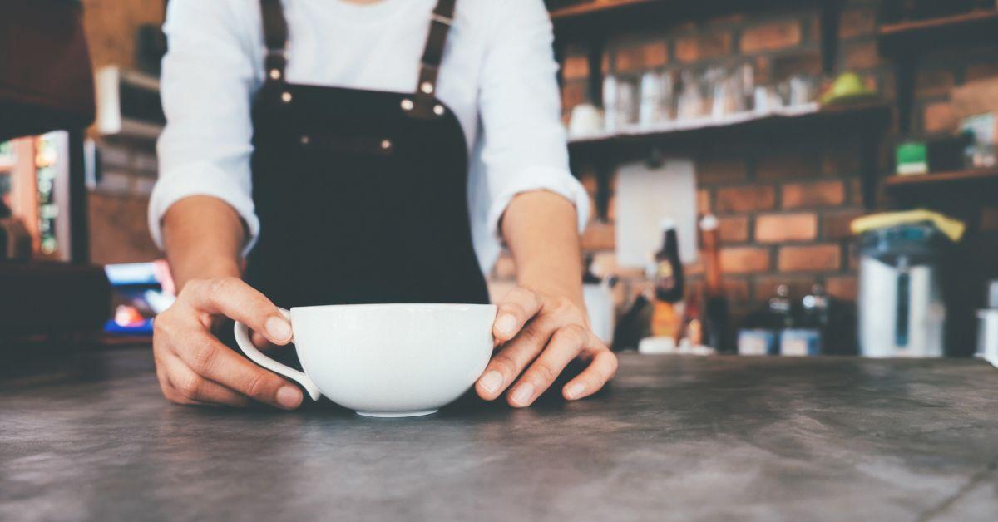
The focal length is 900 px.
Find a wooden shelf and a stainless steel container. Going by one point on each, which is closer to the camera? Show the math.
Wooden shelf: at (737, 129), depth ≈ 251.6 cm
Stainless steel container: at (901, 293), depth ≈ 222.5 cm
Depths: 222.5 < 251.6
Closer to the camera: stainless steel container
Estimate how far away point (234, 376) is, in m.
0.94
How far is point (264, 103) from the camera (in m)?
1.42
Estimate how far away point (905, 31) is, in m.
2.33
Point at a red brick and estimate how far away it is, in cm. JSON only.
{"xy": [785, 228], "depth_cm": 262.2}
